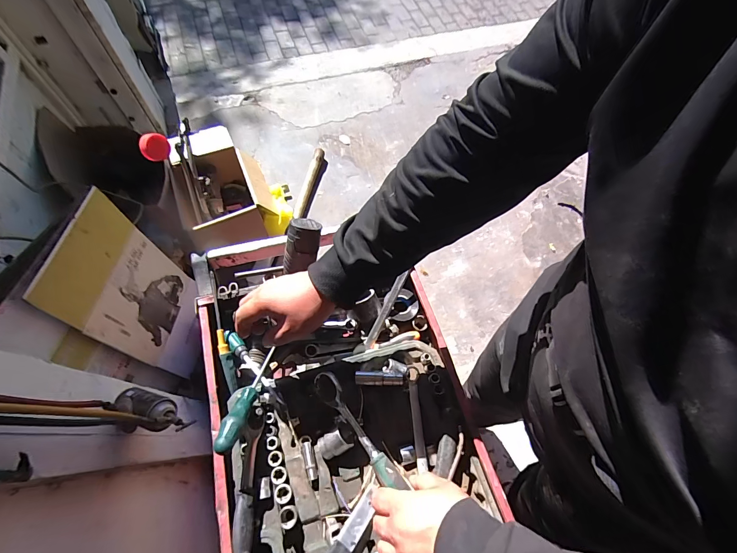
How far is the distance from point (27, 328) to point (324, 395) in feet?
2.321

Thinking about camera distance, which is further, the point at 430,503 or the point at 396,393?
the point at 396,393

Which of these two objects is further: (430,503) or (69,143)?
(69,143)

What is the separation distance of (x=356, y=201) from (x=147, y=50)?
4.591 feet

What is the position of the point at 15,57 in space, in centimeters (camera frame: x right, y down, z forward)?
(-116.5, -72.3, 113.6)

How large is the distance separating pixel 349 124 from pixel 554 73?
1.794 m

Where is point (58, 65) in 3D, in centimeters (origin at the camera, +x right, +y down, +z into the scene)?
(-113.7, -77.2, 126.3)

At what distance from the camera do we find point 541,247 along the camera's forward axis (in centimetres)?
167.8

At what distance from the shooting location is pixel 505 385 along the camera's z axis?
1.920ft

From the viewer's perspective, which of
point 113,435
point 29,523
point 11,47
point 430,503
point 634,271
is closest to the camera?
point 634,271

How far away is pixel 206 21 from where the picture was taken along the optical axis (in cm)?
217.0

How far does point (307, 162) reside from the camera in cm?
179.5

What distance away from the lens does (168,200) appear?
4.128 ft

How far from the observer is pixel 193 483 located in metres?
0.963

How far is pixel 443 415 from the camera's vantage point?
0.538 m

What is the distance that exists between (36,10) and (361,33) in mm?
1890

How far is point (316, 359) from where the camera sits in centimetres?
62.0

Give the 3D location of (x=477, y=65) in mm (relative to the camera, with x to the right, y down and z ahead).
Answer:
(654, -1271, 2076)

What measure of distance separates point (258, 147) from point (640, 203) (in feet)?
5.884

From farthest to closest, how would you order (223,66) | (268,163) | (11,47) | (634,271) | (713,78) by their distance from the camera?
(223,66) > (268,163) > (11,47) > (634,271) > (713,78)

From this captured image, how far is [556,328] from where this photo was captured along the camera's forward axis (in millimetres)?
334

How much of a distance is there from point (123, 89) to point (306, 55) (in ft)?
3.869

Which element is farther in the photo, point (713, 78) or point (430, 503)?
point (430, 503)
